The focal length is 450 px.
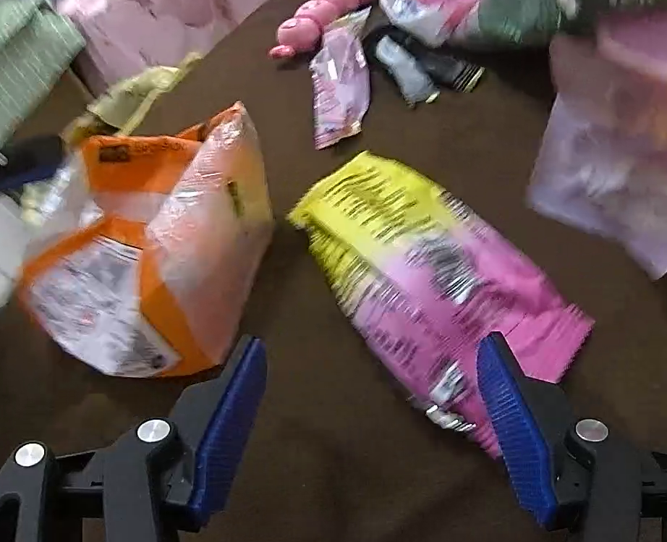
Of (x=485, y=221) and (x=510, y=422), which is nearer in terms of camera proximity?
(x=510, y=422)

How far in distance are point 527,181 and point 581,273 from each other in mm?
50

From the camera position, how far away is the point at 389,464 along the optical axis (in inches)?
5.33

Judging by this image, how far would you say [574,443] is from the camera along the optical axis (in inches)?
2.72

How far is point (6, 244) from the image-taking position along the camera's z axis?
100.7 centimetres

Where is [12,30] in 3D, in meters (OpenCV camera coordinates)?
(-1.316, -0.903, 1.248)

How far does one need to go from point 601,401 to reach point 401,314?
72 millimetres

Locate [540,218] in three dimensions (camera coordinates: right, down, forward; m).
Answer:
(0.081, -0.020, 0.162)

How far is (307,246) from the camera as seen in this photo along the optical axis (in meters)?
0.196

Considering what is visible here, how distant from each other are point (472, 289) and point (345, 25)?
214 millimetres

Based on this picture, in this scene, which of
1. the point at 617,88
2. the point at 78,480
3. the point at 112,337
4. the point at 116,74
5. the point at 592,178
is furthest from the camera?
the point at 116,74

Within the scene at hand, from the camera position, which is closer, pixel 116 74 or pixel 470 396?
pixel 470 396

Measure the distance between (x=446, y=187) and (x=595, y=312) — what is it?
0.084 meters

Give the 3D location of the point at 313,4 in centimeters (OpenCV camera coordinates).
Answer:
(-1.8, -19.3, 28.5)

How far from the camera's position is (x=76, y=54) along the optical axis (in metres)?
1.479

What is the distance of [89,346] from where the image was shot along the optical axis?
176 millimetres

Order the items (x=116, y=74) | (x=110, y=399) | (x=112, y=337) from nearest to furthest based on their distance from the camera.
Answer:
(x=112, y=337), (x=110, y=399), (x=116, y=74)

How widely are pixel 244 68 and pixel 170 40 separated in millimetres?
844

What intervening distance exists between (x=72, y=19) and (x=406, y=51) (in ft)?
5.775

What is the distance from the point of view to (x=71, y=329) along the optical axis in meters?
0.183

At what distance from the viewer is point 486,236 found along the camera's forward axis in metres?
0.152

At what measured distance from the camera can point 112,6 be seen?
1.027m

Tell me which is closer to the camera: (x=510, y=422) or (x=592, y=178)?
(x=510, y=422)
